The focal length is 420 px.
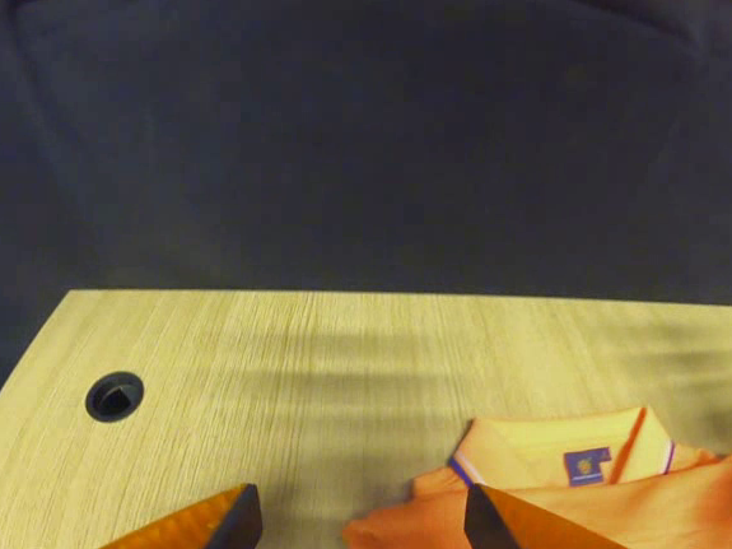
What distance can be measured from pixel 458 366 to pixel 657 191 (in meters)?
0.23

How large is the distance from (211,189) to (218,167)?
24 millimetres

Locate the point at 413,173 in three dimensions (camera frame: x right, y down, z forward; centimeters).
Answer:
(3.4, -8.3, 28.5)

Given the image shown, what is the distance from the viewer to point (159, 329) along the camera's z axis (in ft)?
1.14

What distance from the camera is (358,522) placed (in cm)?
19.3

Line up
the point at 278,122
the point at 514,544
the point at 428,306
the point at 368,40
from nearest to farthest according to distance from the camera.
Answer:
1. the point at 514,544
2. the point at 368,40
3. the point at 278,122
4. the point at 428,306

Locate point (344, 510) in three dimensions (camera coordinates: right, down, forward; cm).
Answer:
(-1.3, 15.7, 20.3)

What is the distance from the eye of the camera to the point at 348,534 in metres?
0.19

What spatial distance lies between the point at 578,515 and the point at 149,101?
1.437 feet

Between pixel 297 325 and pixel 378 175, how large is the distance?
16.4 cm

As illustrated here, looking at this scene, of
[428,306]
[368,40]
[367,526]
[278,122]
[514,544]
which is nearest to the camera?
[514,544]

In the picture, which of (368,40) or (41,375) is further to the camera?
(41,375)

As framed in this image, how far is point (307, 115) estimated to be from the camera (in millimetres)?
263

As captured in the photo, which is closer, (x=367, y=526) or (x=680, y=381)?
(x=367, y=526)

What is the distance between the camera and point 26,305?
1.236 feet

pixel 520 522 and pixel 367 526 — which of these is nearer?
pixel 520 522

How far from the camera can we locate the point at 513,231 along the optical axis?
308mm

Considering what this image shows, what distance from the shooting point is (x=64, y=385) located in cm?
27.9

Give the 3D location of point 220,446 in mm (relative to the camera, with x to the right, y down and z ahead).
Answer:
(-100, 130, 242)

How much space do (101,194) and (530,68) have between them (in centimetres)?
37.3

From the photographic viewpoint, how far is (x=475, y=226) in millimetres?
310

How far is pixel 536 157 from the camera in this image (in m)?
0.26

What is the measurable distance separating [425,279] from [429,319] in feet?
0.13
